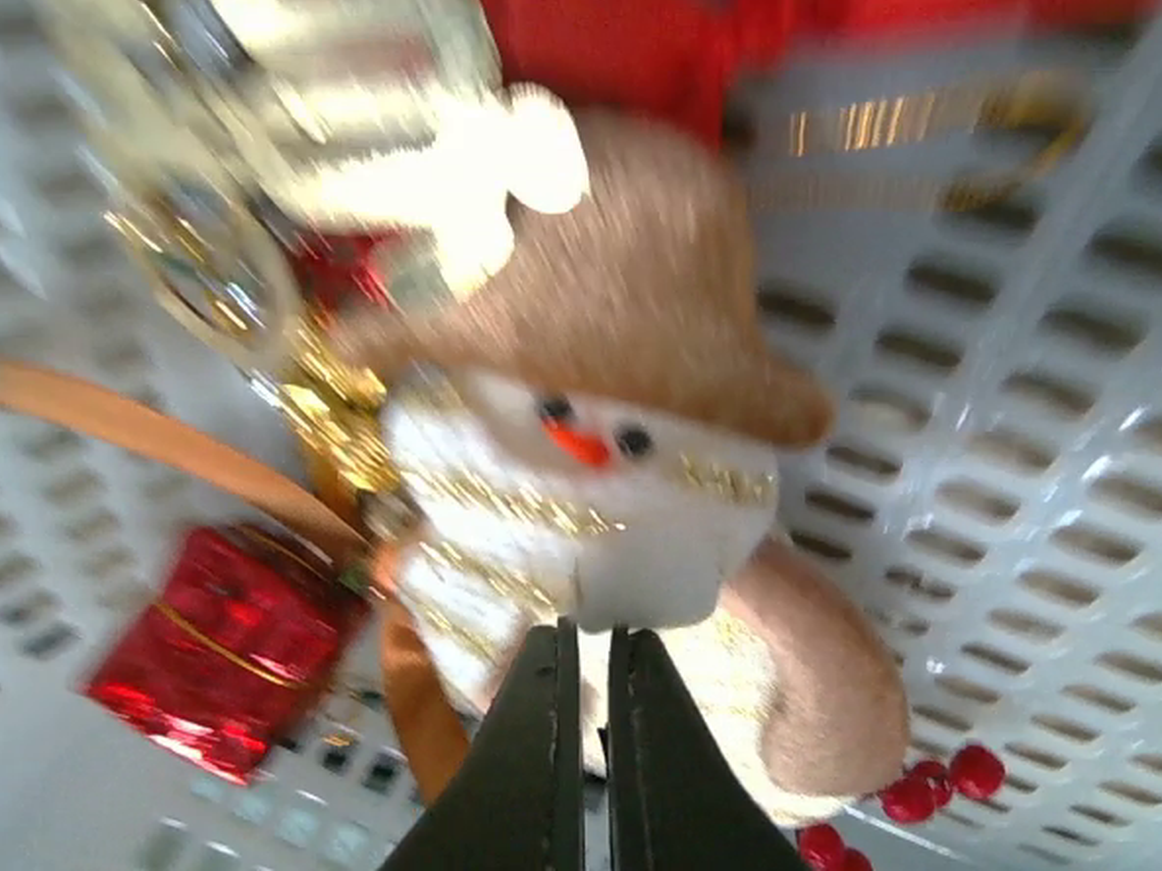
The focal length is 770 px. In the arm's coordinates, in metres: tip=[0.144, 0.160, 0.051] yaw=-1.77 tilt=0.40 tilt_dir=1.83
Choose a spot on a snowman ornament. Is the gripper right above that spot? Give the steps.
Snowman ornament: at (583, 501)
Spot straight below the gripper: (642, 647)
Gap right in the image ≈ -0.011 m
Gap up in the image ≈ 0.014 m
Image right, in the arm's axes = (cos(yaw), sin(yaw)) = (cos(-1.77), sin(-1.77)) = (-0.198, -0.980)
Image up, in the arm's axes = (-sin(yaw), cos(yaw)) = (0.980, -0.198)
Move = gap right × image right + gap up × image up = -0.011 × (-0.198, -0.980) + 0.014 × (0.980, -0.198) = (0.016, 0.008) m
Target = tip + move = (0.144, 0.160) + (0.016, 0.008) = (0.160, 0.168) m
Distance to move = √(0.016² + 0.008²) = 0.018 m
Lined up (within 0.02 m)? 0.018 < 0.02, so yes
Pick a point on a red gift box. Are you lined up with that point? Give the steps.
Red gift box: at (218, 646)
Spot straight below the gripper: (642, 647)
Gap right in the image ≈ -0.074 m
Gap up in the image ≈ -0.026 m
Image right, in the arm's axes = (cos(yaw), sin(yaw)) = (cos(-1.77), sin(-1.77)) = (-0.198, -0.980)
Image up, in the arm's axes = (-sin(yaw), cos(yaw)) = (0.980, -0.198)
Move = gap right × image right + gap up × image up = -0.074 × (-0.198, -0.980) + (-0.026) × (0.980, -0.198) = (-0.011, 0.078) m
Target = tip + move = (0.144, 0.160) + (-0.011, 0.078) = (0.133, 0.238) m
Distance to move = √((-0.011)² + 0.078²) = 0.079 m
Lined up (within 0.02 m)? 0.079 ≥ 0.02, so no
